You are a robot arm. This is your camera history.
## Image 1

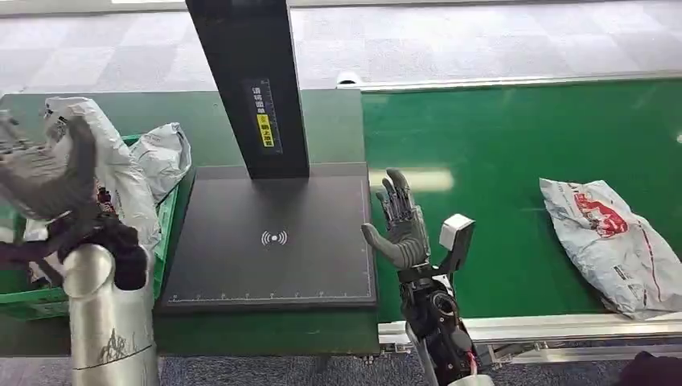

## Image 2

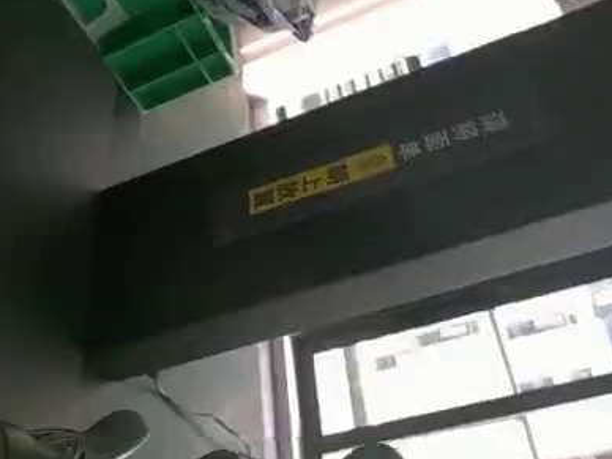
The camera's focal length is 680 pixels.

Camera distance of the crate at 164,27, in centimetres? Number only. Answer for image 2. 62.3
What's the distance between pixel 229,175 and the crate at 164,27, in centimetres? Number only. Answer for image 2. 23.1
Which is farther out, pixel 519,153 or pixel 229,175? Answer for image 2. pixel 229,175
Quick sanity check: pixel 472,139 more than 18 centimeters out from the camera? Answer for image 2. Yes
